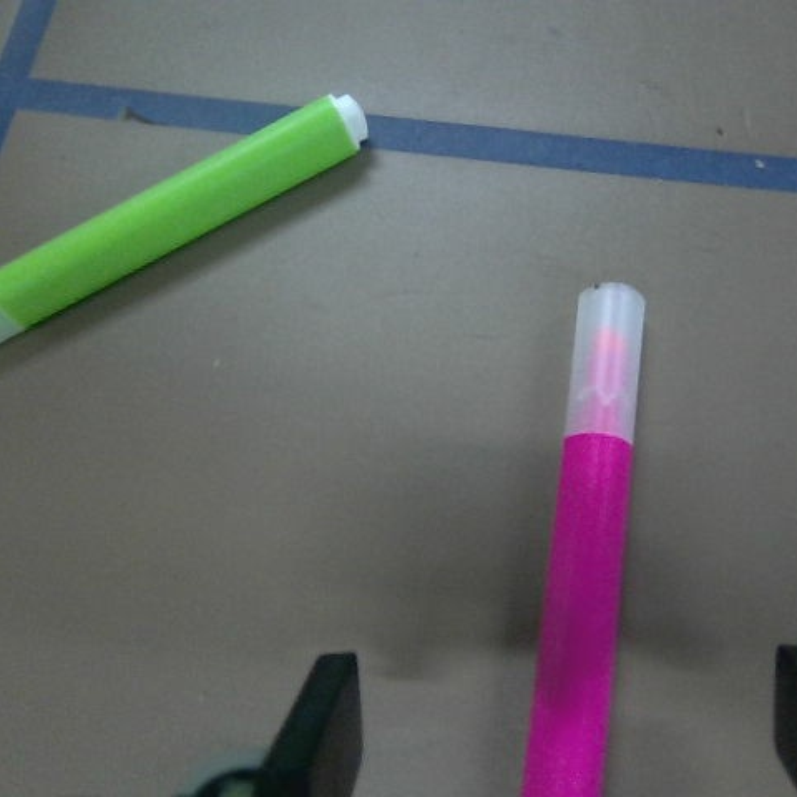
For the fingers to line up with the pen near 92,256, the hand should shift eleven centimetres left.
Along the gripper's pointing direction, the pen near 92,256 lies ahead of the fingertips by three centimetres.
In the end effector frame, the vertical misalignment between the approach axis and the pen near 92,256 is nine centimetres up.
